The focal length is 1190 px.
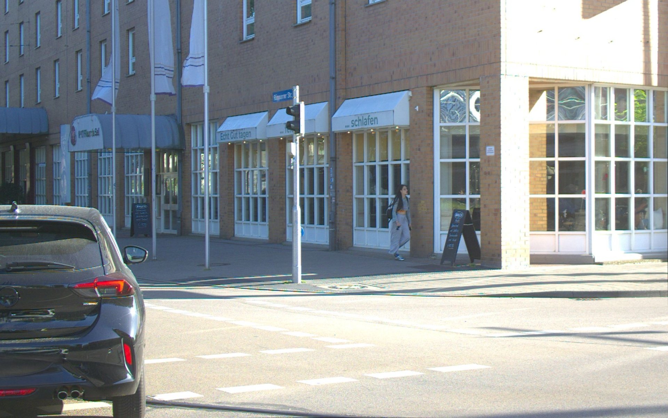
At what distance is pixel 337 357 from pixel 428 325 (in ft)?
11.5

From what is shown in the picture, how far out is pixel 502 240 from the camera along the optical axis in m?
24.1

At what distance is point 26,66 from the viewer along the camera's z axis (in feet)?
212

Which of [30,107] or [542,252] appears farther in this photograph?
[30,107]

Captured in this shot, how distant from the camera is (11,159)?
7056 centimetres

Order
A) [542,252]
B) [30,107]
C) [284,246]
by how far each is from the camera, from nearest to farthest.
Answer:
1. [542,252]
2. [284,246]
3. [30,107]

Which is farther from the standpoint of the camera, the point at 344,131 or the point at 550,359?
the point at 344,131

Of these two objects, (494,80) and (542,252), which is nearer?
(494,80)

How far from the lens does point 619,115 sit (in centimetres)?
2578

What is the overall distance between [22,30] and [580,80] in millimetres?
46666

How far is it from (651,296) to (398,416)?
40.9ft

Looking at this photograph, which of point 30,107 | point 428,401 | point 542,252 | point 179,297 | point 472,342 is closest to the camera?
point 428,401

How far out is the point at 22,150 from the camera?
66113 mm

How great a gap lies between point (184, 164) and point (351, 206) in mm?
13542

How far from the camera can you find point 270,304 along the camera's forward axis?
18516 mm

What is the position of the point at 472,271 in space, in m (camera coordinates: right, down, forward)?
(2.76, 1.30, 23.38)

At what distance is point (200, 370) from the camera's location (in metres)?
10.8

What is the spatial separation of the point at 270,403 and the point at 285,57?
25044mm

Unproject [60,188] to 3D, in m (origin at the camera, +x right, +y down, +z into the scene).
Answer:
(-13.19, -0.79, 57.97)

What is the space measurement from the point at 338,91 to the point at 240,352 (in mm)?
18994

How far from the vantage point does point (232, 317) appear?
16.3m

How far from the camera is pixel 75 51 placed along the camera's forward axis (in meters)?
55.0

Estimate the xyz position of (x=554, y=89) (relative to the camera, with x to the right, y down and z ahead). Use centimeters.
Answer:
(502, -258, 2695)
